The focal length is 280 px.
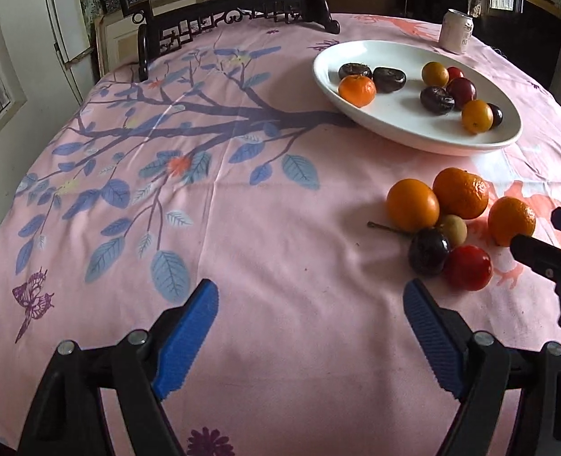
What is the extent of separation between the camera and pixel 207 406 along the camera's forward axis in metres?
0.128

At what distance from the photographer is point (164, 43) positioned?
40.9 cm

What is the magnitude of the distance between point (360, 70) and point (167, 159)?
231 mm

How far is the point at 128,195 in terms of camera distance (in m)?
0.224

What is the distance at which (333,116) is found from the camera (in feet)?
0.851

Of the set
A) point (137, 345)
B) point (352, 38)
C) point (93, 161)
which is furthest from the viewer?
point (352, 38)

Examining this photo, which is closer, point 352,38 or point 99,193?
point 99,193

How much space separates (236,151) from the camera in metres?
0.242

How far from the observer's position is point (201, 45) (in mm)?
428

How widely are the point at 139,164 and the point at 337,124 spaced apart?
202 mm

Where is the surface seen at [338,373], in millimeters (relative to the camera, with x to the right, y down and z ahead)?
(30, 81, 135)

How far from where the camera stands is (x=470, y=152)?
0.615ft

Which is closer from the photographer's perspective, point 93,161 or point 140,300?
point 140,300

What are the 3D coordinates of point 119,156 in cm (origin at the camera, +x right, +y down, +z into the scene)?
(-17.9, -7.4, 26.1)

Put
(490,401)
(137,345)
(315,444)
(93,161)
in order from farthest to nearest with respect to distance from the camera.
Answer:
1. (93,161)
2. (315,444)
3. (137,345)
4. (490,401)

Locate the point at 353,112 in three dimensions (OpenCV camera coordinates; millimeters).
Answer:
(61, -98, 215)

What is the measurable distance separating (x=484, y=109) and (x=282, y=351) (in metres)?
0.286

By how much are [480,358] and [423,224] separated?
0.385 ft

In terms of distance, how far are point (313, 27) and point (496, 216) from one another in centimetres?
51.8

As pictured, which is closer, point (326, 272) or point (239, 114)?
point (326, 272)

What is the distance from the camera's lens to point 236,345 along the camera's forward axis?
5.87 inches

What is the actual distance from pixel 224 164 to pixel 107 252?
0.125 meters

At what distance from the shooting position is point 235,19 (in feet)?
1.386
